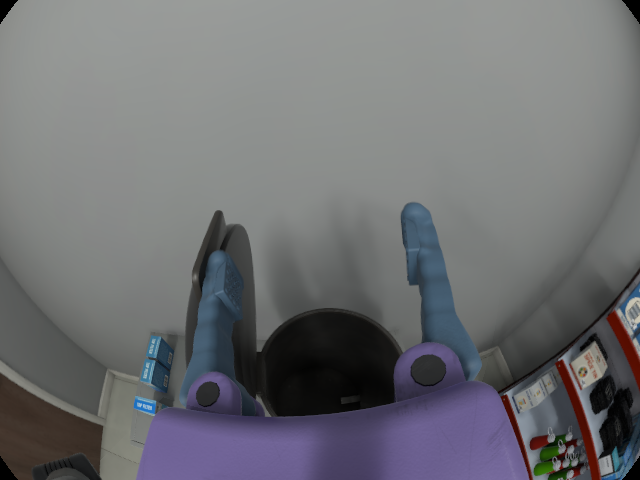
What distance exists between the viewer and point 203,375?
0.201ft

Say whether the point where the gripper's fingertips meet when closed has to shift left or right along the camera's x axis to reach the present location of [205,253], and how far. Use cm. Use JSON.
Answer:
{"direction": "left", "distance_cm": 6.4}

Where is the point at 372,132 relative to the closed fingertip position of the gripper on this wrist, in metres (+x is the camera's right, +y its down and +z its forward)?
(0.083, -0.169, 0.189)

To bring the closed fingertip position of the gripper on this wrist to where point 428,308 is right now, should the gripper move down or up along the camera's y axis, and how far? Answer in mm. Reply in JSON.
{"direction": "down", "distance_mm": 18}

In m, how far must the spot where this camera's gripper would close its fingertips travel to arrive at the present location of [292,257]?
0.343

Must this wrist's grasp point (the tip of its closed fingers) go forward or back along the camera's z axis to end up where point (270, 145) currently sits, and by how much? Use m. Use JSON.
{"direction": "forward", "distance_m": 0.186}

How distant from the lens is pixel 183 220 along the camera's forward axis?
38.2cm

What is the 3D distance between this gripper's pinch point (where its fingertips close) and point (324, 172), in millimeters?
252

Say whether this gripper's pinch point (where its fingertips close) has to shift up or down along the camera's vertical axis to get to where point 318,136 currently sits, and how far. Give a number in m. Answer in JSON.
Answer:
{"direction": "up", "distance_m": 0.157}

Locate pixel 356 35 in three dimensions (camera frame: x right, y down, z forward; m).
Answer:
(0.049, -0.276, 0.226)

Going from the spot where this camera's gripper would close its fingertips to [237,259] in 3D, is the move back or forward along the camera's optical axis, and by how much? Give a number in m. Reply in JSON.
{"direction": "forward", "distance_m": 0.070}

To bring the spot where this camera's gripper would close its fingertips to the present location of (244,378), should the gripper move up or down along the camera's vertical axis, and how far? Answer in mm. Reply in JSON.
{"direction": "down", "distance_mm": 139}

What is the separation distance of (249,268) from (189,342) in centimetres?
17.2

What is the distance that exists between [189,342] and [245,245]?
147 mm

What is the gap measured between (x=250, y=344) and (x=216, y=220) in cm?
19.0

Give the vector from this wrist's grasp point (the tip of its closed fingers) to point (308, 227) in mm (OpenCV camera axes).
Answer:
(-19, -27, 293)

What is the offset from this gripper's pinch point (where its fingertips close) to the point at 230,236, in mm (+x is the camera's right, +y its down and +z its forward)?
(-69, -7, 40)

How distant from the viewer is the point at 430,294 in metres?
0.071

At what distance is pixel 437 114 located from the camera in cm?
30.8

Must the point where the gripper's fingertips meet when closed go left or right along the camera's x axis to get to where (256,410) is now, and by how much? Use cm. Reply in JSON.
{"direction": "left", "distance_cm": 2.0}
